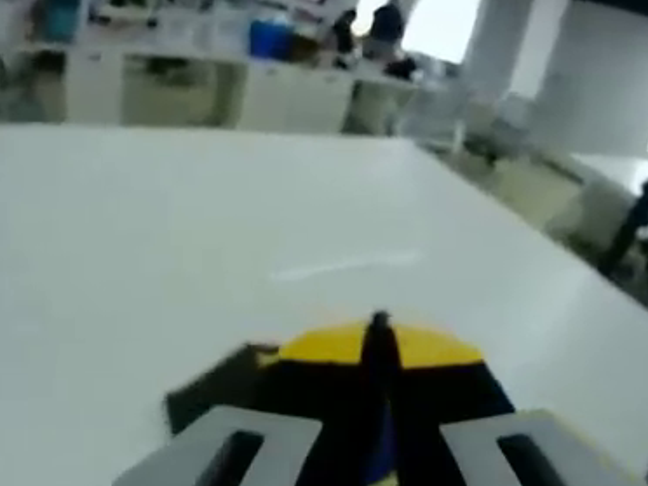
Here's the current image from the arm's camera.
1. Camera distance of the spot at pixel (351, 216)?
roughly 76.7 centimetres
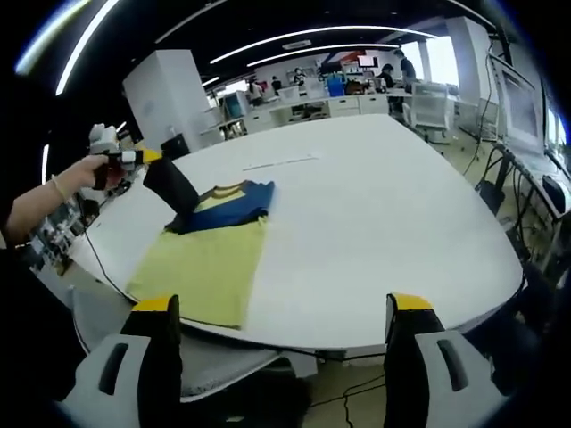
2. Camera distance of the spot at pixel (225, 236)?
roughly 41.9 centimetres
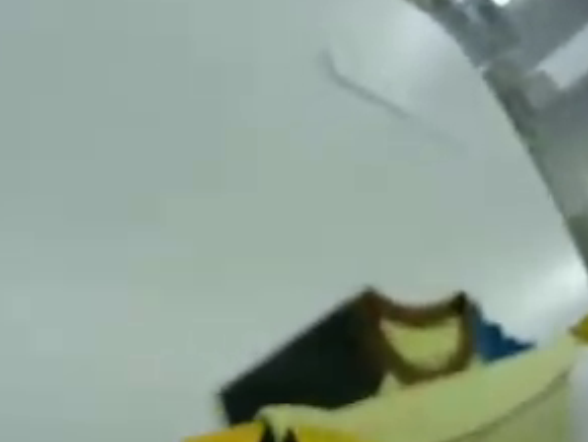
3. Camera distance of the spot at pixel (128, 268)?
roughly 18.3 centimetres
